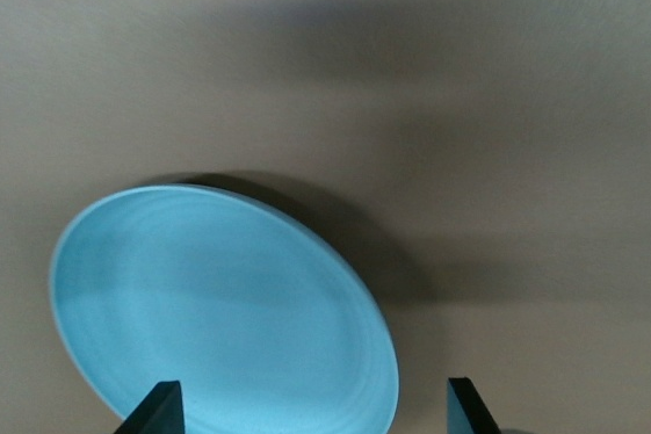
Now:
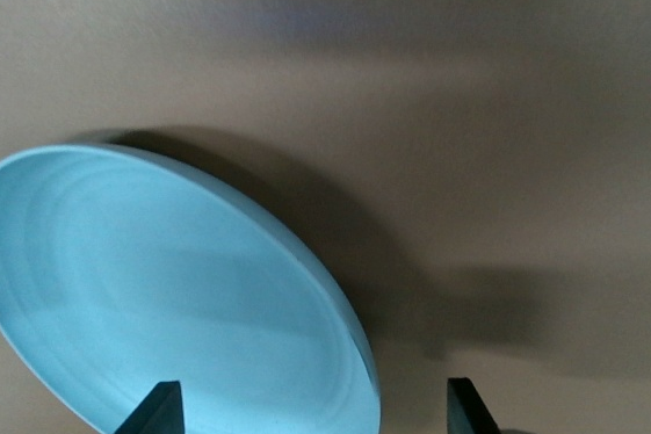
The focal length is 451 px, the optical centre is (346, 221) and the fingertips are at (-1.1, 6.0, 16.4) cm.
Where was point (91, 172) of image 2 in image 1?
[164, 204]
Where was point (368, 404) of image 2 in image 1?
[384, 388]
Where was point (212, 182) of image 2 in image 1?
[260, 203]
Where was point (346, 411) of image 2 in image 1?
[364, 398]
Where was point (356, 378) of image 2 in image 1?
[374, 369]
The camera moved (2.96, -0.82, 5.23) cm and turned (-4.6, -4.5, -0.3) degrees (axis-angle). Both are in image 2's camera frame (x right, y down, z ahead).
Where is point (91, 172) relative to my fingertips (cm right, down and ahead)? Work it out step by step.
Match in image 1: (164, 204)
Lens distortion: small
With the camera's turn undone = (164, 204) rotated by (4.6, 4.5, 0.3) degrees = (203, 168)
Shift in x = 203 - 91 = 112 px
Pixels from centre = 203 - 346 = -143 px
Depth = (focal length × move right - pixels from centre × move ahead) / shift = (451 × 2.96 - (-143) × 5.23) / 112 = (1334.96 - (-747.89)) / 112 = 2082.85 / 112 = 18.6 cm
Right of the camera ≈ -10.7 cm
Down from the camera ≈ -2.0 cm
From the fingertips = (right, down, depth) - fingertips = (-10.7, -2.0, 18.6) - (-1.1, 6.0, 16.4) = (-9.6, -8.0, 2.2) cm
Between the fingers? no
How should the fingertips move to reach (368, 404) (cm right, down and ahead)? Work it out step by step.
Match in image 1: (384, 388)
Lens distortion: small
With the camera's turn undone = (384, 388) rotated by (4.6, 4.5, 0.3) degrees = (418, 350)
Shift in y = 350 - 404 = -54 px
Pixels from centre = 350 - 221 = 129 px
Depth = (focal length × move down - pixels from centre × move ahead) / shift = (451 × (-0.82) - 129 × 5.23) / (-54) = (-369.82 - 674.67) / (-54) = -1044.49 / (-54) = 19.3 cm
Right of the camera = (x - centre x) × depth / focal length = (368 - 346) × 19.3 / 451 = 0.9 cm
Down from the camera = (y - centre y) × depth / focal length = (404 - 221) × 19.3 / 451 = 7.8 cm
From the fingertips = (right, down, depth) - fingertips = (0.9, 7.8, 19.3) - (-1.1, 6.0, 16.4) = (2.0, 1.8, 2.9) cm
Between the fingers? no
